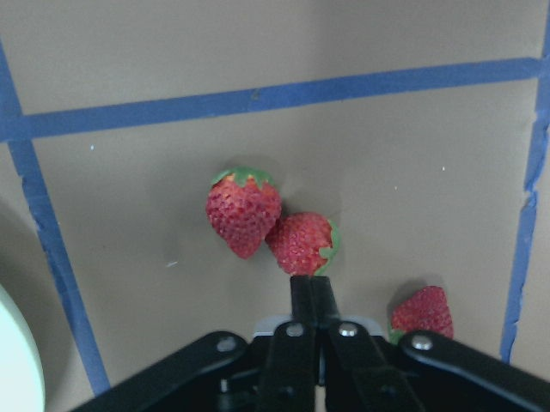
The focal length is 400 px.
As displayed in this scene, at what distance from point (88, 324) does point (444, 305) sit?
183 mm

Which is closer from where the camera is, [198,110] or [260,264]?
[198,110]

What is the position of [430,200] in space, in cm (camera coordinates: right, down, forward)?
(7.6, -0.2, 20.4)

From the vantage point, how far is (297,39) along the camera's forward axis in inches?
6.60

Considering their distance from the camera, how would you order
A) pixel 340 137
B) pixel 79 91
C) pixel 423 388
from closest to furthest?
1. pixel 423 388
2. pixel 79 91
3. pixel 340 137

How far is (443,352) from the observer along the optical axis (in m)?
0.10

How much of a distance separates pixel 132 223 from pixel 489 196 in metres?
0.18

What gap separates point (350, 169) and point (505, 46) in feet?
0.29

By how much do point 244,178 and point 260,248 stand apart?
0.04m

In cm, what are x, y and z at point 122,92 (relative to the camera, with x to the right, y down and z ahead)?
(-6.6, -4.6, 16.6)

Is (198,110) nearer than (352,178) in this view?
Yes

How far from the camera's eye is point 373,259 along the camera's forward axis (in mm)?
212

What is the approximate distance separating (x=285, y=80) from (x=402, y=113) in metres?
0.06

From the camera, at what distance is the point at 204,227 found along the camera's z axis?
19.2cm

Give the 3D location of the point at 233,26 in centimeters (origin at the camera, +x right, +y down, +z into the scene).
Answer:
(-2.0, -7.2, 16.3)

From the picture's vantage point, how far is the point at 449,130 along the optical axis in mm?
192

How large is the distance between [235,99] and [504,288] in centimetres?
18.5

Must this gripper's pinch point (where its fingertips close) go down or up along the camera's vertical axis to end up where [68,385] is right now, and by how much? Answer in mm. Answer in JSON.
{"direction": "down", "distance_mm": 57}

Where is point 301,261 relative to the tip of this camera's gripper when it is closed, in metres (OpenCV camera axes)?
(-0.003, -0.013, 0.025)

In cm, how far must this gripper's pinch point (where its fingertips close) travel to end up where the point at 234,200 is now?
5.2

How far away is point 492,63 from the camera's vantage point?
18.3 centimetres

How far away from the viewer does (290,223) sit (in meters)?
0.19

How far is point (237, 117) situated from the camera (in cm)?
17.6

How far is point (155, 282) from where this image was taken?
19.8 cm

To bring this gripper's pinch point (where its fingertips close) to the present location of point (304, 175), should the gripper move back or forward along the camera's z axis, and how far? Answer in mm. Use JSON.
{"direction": "forward", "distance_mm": 30}

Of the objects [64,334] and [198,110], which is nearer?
[198,110]

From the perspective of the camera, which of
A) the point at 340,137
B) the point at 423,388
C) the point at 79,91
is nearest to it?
the point at 423,388
